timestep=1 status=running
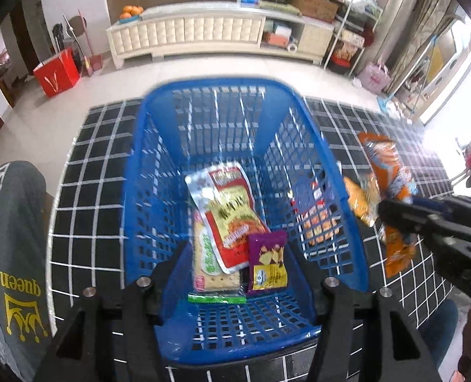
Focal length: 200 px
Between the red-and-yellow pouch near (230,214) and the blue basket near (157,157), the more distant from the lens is the red-and-yellow pouch.
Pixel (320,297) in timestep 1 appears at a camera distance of 6.5 centimeters.
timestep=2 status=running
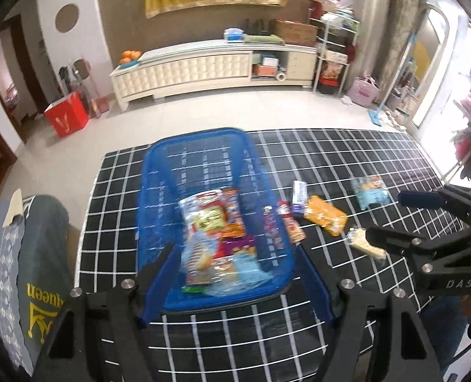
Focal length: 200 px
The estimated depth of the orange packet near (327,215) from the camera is 35.5 centimeters.
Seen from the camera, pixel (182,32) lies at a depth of 118.7 centimeters.
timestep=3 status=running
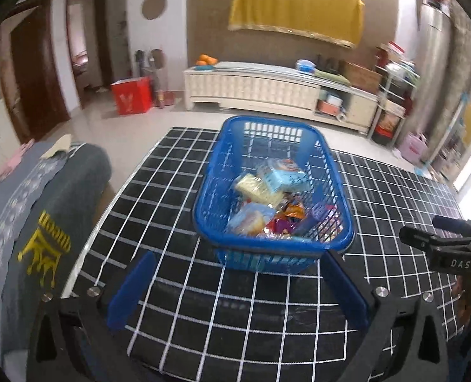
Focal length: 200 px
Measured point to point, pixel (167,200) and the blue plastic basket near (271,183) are 19.8 centimeters apart.
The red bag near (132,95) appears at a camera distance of 145.8 centimeters.
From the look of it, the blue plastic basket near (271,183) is 32.2 centimeters from the camera.
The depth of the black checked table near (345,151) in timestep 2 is 46.9 centimeters.
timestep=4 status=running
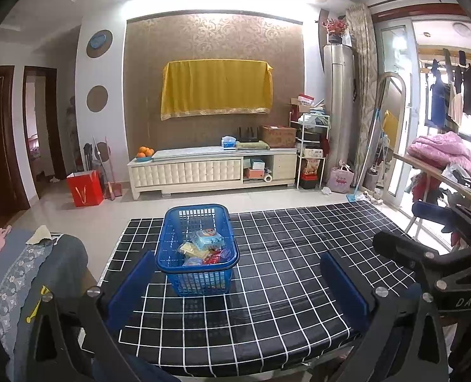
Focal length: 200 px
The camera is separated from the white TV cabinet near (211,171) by 182.2 centimeters.
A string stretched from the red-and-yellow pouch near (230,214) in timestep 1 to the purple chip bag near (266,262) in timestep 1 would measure 7.2 centimeters.
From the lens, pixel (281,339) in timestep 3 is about 20.0 centimeters away.
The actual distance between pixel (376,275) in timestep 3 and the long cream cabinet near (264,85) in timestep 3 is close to 149.1 centimeters.
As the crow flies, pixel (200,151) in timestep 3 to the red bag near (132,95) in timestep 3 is 151.8 centimeters.
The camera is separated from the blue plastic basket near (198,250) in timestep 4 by 51.3 centimeters.
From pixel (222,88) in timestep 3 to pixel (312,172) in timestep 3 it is 140.5 centimeters.
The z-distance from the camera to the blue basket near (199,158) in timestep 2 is 34.4 centimeters.
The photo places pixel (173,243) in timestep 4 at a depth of 49.8 centimeters.
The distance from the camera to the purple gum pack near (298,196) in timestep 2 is 36.7 centimeters.
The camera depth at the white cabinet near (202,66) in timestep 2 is 123.7 centimeters.
